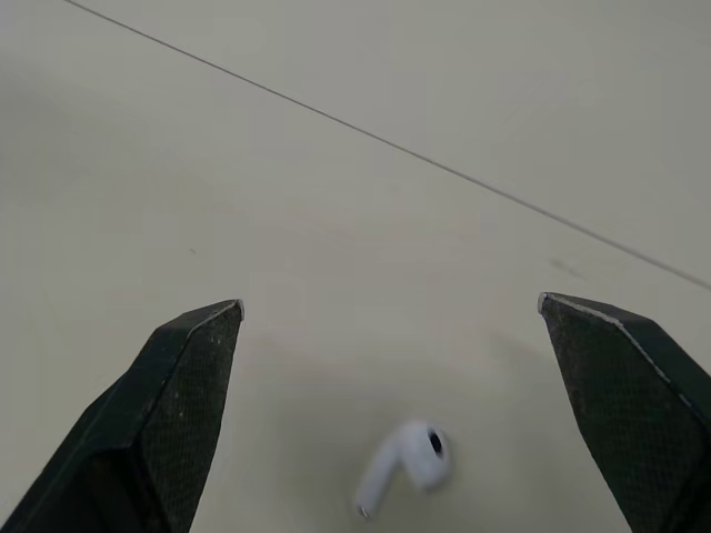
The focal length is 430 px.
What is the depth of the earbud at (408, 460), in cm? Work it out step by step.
Physical size ≈ 2.6 cm
Edges: (360, 483), (445, 443)
Size in the image = √((445 − 360)² + (483 − 443)²) = 94 px
Distance from the camera = focal length × physical size ÷ size in the image = 430 × 2.6 ÷ 94 = 11.9 cm
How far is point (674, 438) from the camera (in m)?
0.06
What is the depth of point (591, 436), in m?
0.08
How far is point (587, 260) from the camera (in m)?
0.17
